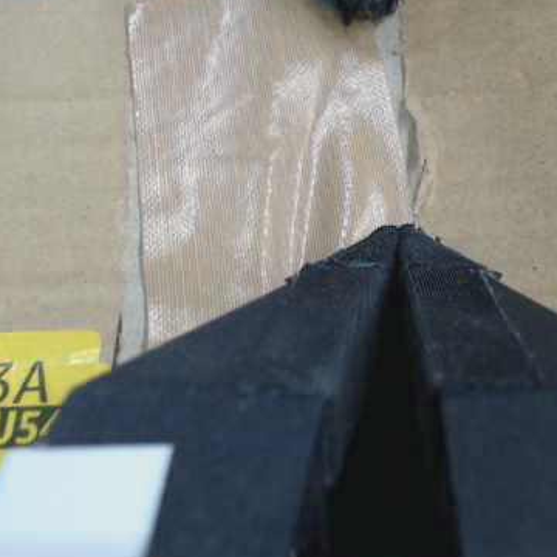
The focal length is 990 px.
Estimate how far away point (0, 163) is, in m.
0.16
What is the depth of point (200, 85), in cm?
15.9
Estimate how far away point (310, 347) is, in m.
0.09
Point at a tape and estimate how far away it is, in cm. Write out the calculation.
Location: (263, 147)
Edge pixels: (131, 170), (408, 155)
Size in pixels = sqrt((408 - 131)^2 + (170 - 155)^2) = 277 px
True size ≈ 4.3 cm
Distance from the camera = focal length * true size / size in pixels = 990 * 4.3 / 277 = 15.4 cm
